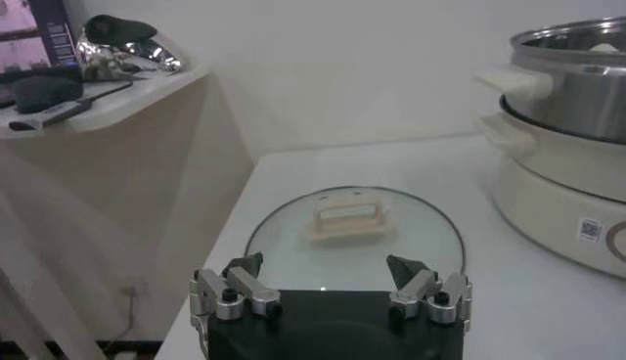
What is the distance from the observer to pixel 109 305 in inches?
41.01

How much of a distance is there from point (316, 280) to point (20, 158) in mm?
861

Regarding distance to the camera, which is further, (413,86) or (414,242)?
(413,86)

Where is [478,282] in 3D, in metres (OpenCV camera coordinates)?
(0.178, 0.109, 0.346)

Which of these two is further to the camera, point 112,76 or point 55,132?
point 112,76

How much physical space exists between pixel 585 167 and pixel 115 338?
54.82 inches

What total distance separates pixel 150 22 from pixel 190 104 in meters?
0.166

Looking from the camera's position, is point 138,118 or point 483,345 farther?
point 138,118

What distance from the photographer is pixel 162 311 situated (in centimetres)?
103.1

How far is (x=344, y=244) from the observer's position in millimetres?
423

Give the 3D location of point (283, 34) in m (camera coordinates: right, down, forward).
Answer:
(-0.059, -0.275, 0.602)

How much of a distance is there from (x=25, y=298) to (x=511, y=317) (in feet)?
3.482

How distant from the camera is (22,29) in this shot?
60.7 cm

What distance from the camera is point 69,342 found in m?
0.884

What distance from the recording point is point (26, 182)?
82.5 centimetres

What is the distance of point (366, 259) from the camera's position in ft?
1.299

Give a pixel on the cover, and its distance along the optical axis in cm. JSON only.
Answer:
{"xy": [352, 229], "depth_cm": 40.0}

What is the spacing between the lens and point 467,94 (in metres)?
0.629
